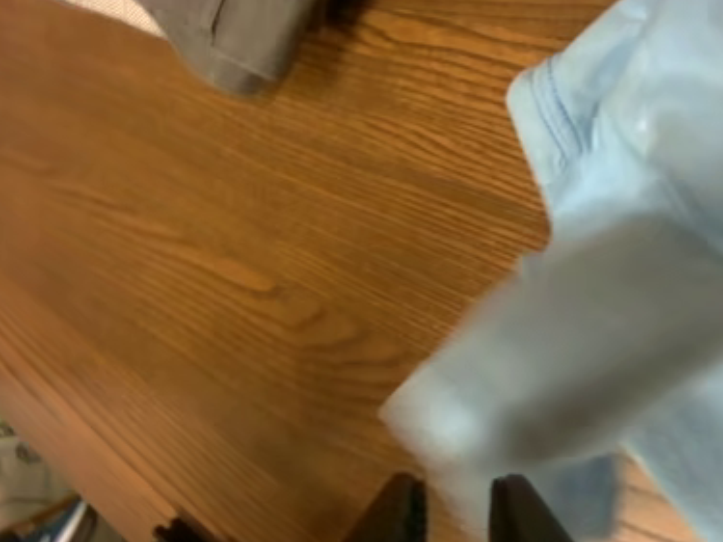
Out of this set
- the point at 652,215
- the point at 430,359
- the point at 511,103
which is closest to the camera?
the point at 652,215

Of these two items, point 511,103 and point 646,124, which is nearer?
point 646,124

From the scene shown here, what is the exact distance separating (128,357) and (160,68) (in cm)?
21.3

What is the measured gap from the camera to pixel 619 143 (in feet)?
0.688

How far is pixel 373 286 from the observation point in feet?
1.108

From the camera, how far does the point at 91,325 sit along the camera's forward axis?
531mm

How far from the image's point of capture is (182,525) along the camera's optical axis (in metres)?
0.473

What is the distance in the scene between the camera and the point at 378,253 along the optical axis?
33.3cm

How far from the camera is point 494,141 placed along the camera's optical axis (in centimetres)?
28.3

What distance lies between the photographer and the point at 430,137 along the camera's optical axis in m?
0.305

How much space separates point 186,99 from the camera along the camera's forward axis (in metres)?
0.427

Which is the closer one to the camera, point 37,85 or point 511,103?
point 511,103

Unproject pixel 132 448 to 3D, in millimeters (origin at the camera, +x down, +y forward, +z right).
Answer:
(137, 510, -174)

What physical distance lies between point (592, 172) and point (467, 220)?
0.084 m

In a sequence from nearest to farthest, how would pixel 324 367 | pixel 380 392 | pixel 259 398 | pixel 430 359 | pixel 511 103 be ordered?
1. pixel 511 103
2. pixel 430 359
3. pixel 380 392
4. pixel 324 367
5. pixel 259 398

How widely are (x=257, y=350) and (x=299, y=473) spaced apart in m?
0.080

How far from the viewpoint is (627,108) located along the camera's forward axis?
0.665 feet

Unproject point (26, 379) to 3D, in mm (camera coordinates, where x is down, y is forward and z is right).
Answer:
(99, 616, -301)

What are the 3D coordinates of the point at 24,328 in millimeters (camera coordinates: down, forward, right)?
(52, 610, -299)

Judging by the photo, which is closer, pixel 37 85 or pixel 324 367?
pixel 324 367

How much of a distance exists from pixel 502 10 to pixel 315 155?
13.1 centimetres

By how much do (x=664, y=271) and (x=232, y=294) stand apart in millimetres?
287

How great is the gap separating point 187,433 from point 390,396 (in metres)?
0.189
